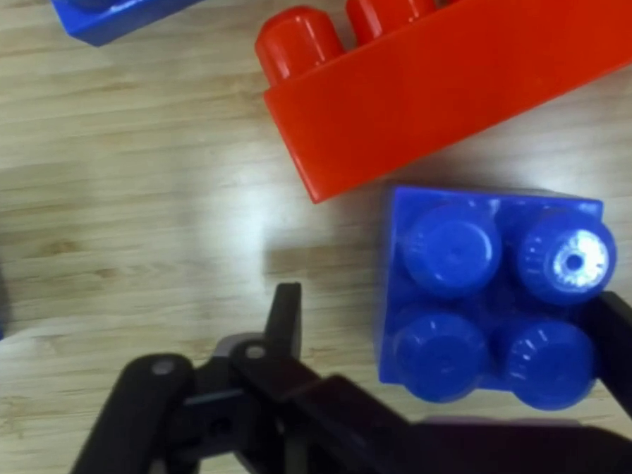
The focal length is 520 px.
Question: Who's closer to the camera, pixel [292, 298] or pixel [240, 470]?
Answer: pixel [292, 298]

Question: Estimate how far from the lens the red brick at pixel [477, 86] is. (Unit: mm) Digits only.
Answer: 150

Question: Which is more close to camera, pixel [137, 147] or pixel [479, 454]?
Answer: pixel [479, 454]

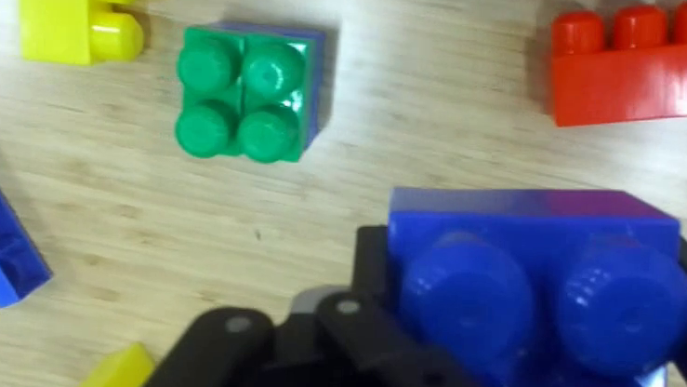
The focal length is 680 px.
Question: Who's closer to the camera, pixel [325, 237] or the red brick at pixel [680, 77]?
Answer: red brick at pixel [680, 77]

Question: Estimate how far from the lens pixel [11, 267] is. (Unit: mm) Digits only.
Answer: 452

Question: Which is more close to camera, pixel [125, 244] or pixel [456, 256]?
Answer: pixel [456, 256]

